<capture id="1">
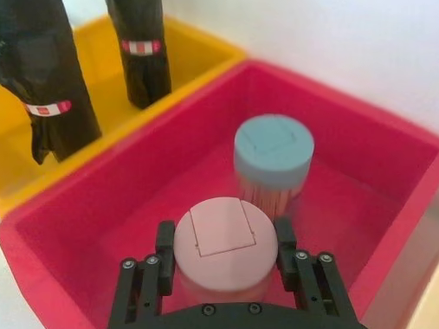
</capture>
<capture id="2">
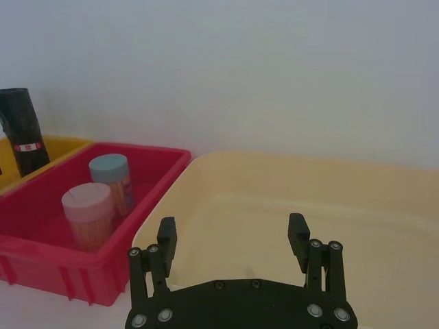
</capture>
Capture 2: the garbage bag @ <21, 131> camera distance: 0.398 metres
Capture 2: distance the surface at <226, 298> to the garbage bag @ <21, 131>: 0.432 metres
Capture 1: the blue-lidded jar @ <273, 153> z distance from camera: 0.200 metres
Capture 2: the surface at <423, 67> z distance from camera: 0.311 metres
